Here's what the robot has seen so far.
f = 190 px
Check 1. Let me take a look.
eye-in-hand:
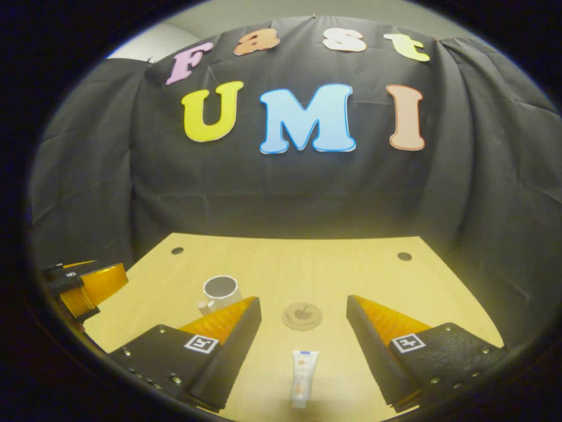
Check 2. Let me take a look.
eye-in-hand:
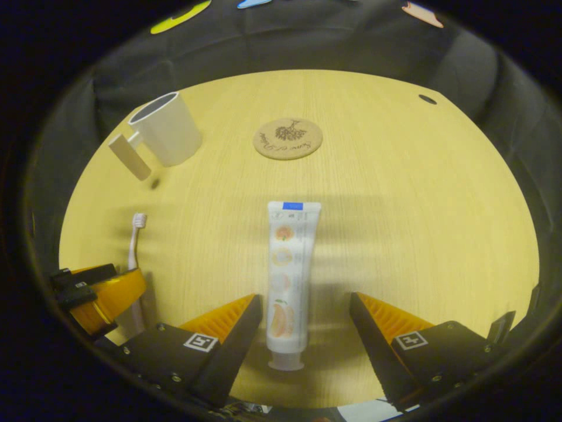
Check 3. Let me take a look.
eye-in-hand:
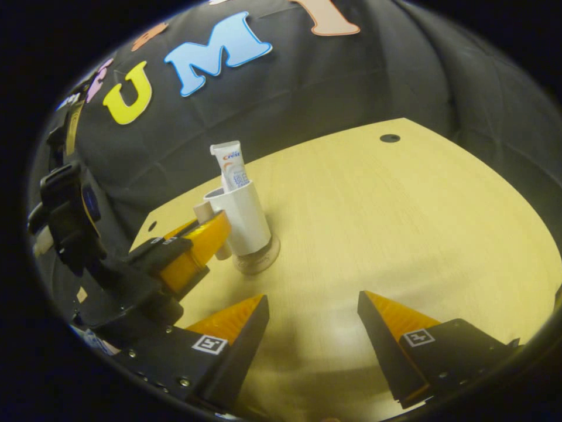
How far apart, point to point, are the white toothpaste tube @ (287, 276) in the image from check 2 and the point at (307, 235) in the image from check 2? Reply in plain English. About 4.4 cm, straight-line.
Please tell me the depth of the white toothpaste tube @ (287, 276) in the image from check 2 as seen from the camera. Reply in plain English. Approximately 14.5 cm.
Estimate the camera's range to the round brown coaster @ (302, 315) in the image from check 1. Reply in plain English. Its depth is about 36.4 cm.
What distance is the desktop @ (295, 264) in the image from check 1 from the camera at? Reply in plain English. Close to 57.7 cm.
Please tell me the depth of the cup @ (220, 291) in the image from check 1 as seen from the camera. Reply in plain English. That's 38.1 cm.
